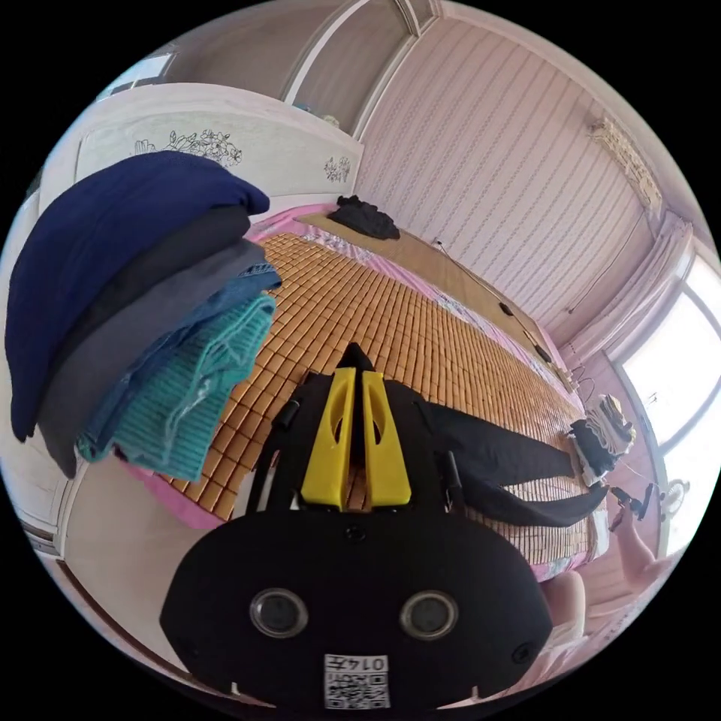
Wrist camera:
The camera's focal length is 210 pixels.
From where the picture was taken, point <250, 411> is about 0.339 meters away.
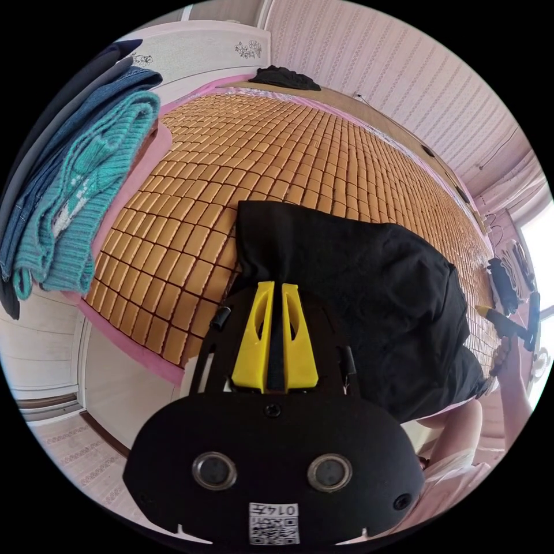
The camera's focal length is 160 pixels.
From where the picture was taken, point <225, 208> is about 0.224 meters away.
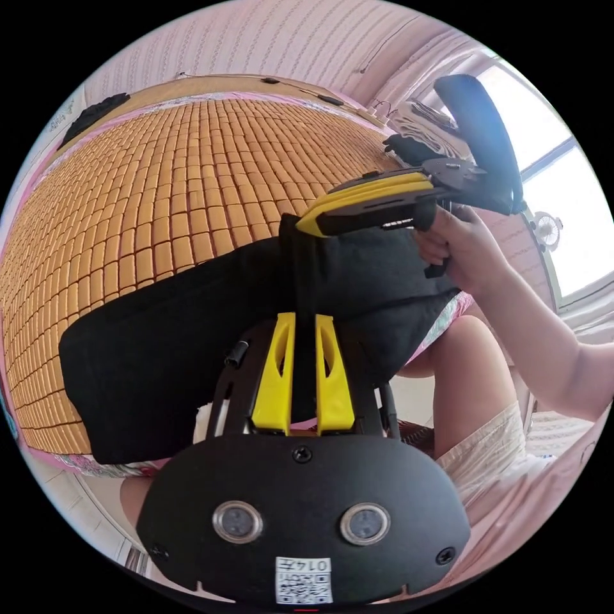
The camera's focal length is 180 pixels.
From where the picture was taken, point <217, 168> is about 0.239 meters away.
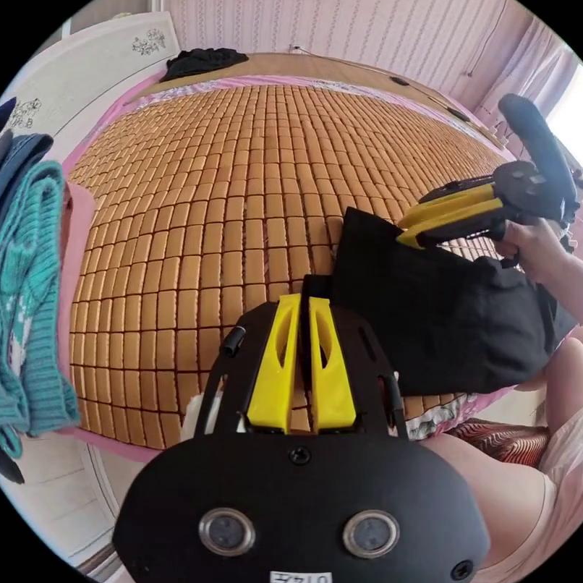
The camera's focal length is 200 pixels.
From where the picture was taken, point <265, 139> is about 0.340 meters away.
